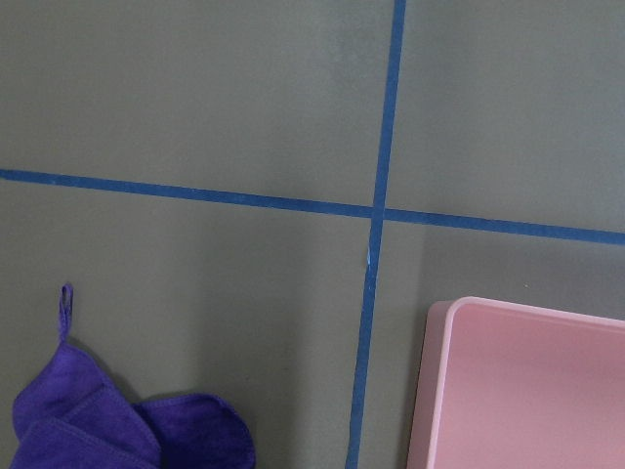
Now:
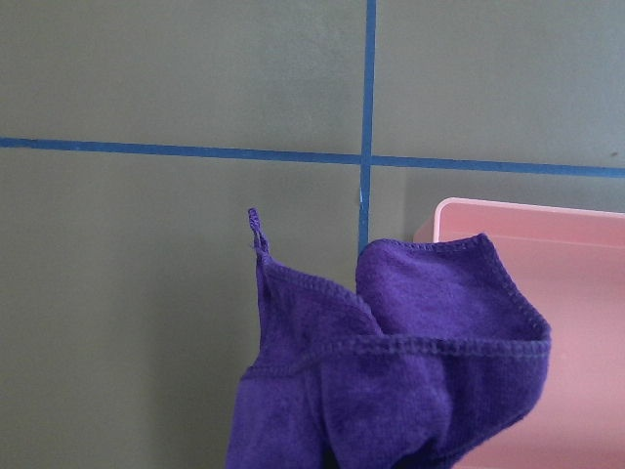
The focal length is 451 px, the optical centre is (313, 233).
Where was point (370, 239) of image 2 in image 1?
[376, 310]
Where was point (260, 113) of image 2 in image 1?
[257, 151]
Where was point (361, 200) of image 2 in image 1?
[369, 262]
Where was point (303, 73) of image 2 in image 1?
[310, 105]
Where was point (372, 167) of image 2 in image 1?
[385, 222]
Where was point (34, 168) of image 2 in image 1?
[8, 202]
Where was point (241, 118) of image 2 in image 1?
[235, 156]
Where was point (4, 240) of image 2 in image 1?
out of view
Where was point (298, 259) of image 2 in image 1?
[289, 326]
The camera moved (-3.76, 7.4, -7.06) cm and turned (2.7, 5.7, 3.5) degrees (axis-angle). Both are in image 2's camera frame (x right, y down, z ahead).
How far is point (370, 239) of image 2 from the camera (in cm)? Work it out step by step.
In image 1: (376, 310)
Lens distortion: small
With the camera's turn undone = (376, 310) rotated by (-2.7, -5.7, -3.5) degrees = (336, 329)
Parallax in y = 329 - 239 = 90 px
Pixels from centre = 329 - 233 = 96 px
Depth = (focal length * move down - pixels from centre * move ahead) / parallax = (451 * 7.4 - 96 * (-7.06)) / 90 = (3337.4 - (-677.76)) / 90 = 4015.16 / 90 = 44.6 cm
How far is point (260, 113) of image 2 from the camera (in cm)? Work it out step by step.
In image 1: (257, 151)
Lens distortion: small
With the camera's turn undone = (257, 151) rotated by (-2.7, -5.7, -3.5) degrees = (207, 176)
Parallax in y = 176 - 113 = 63 px
Pixels from centre = 176 - 233 = -57 px
Depth = (focal length * move down - pixels from centre * move ahead) / parallax = (451 * 7.4 - (-57) * (-7.06)) / 63 = (3337.4 - 402.42) / 63 = 2934.98 / 63 = 46.6 cm
